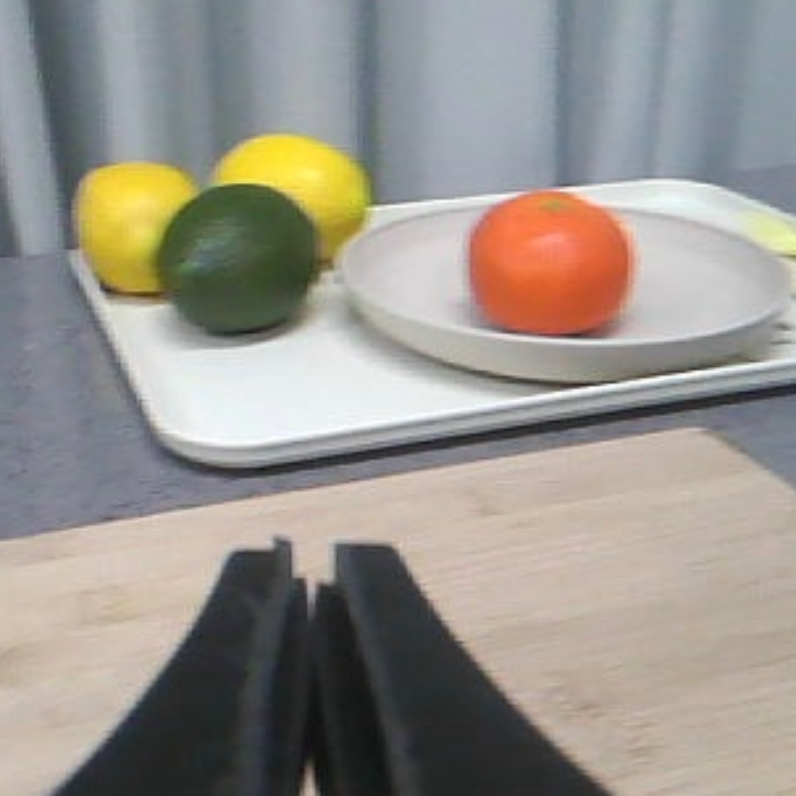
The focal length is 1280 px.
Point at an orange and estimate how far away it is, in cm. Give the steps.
Pixel: (550, 256)
Opposite edges: (468, 262), (631, 262)
Size in the image = 631 - 468 = 163 px
Real size ≈ 6.8 cm
Distance from the camera = focal length × real size / size in the image = 1280 × 6.8 / 163 = 53.4 cm
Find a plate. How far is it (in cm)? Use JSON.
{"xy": [713, 290], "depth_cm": 61.0}
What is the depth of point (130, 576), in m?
0.367
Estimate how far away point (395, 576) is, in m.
0.114
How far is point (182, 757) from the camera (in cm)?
8.1
